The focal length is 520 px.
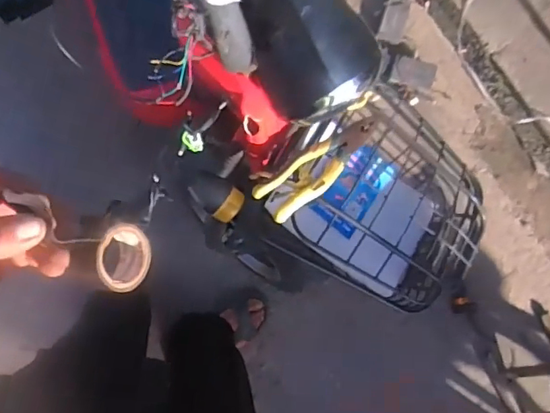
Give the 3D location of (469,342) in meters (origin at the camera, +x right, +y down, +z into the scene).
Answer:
(0.562, 0.391, 1.482)

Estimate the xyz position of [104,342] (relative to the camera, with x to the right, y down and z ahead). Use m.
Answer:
(-0.249, 0.199, 0.753)

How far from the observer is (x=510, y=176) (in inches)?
62.57

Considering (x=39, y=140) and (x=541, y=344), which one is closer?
(x=39, y=140)

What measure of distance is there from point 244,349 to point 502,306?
79.3 centimetres

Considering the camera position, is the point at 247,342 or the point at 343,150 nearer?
the point at 343,150

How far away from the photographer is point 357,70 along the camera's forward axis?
0.441 m

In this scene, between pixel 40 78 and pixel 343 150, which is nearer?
pixel 343 150

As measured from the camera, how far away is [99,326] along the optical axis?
0.747 metres

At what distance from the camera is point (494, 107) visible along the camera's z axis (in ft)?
5.205

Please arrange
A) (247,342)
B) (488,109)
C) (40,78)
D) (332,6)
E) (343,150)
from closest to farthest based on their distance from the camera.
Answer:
(332,6)
(343,150)
(40,78)
(247,342)
(488,109)

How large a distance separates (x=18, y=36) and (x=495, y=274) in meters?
1.431

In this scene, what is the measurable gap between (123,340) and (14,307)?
25.93 inches

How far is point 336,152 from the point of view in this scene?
0.628 m

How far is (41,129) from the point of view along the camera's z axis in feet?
4.274

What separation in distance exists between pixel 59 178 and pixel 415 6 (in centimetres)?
114.1

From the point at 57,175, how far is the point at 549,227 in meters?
1.472

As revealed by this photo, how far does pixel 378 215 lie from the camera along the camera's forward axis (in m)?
0.824

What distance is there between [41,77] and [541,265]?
151.6 cm

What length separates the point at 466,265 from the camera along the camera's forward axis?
714 mm

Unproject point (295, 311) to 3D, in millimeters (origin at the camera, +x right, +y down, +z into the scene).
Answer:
(58, 294, 1441)

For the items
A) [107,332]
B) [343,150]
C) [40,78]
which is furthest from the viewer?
[40,78]

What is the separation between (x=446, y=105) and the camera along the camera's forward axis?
61.06 inches
